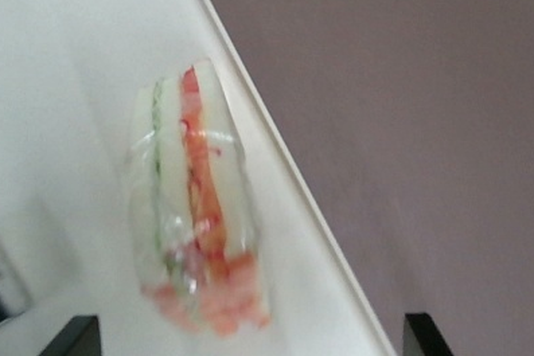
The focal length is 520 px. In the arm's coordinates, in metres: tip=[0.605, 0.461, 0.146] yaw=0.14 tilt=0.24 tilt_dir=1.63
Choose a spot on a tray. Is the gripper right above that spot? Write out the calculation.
Tray: at (4, 54)
Where the gripper would land: (269, 264)
Gap right in the image ≈ -0.155 m
Gap up in the image ≈ 0.125 m
Image right, in the arm's axes = (cos(yaw), sin(yaw)) = (cos(0.14), sin(0.14)) = (0.990, 0.140)
Image up, in the arm's axes = (-sin(yaw), cos(yaw)) = (-0.140, 0.990)
Move = gap right · image right + gap up · image up = -0.155 · (0.990, 0.140) + 0.125 · (-0.140, 0.990) = (-0.171, 0.102) m
New position = tip + move = (0.605, 0.461) + (-0.171, 0.102) = (0.434, 0.563) m
Length of the move = √((-0.171)² + 0.102²) = 0.199 m
Lined up (within 0.02 m)? 0.199 ≥ 0.02, so no
